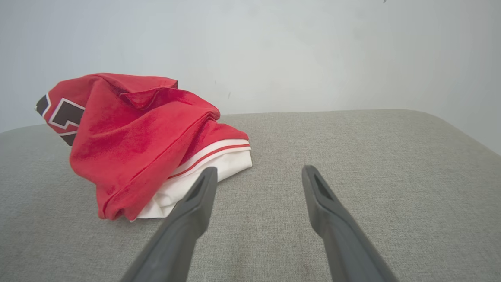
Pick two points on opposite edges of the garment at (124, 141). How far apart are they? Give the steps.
Real size ≈ 16.5 cm
Edges: (75, 171), (199, 98)
Apparent size = √((199 − 75)² + (171 − 98)²) = 144 px
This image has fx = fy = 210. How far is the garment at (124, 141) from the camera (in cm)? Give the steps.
Depth = focal length × real size ÷ apparent size = 210 × 16.5 ÷ 144 = 24.1 cm
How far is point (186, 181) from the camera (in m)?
0.23
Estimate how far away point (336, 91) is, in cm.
57.3
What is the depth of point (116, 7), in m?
0.49
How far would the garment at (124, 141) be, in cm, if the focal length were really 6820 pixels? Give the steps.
Depth = focal length × real size ÷ apparent size = 6820 × 16.5 ÷ 144 = 781.5 cm
